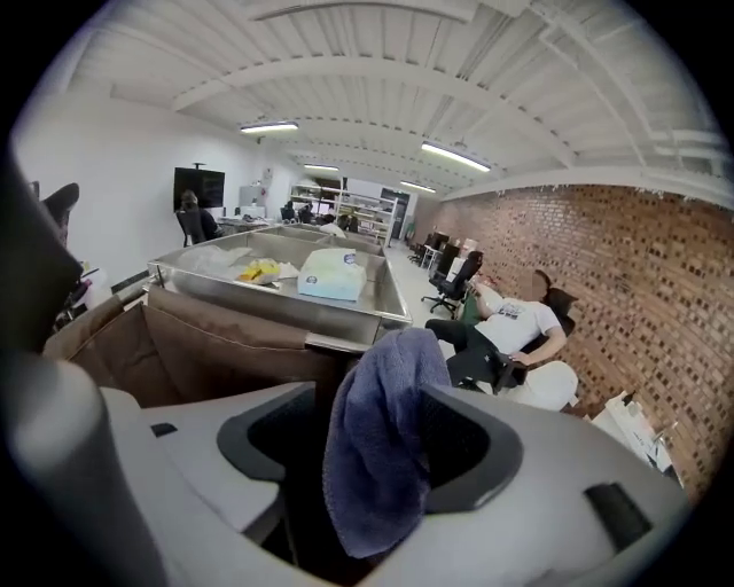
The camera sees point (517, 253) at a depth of 2.6 metres.
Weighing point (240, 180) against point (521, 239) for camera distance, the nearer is point (521, 239).
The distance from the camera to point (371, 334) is 0.2 metres.
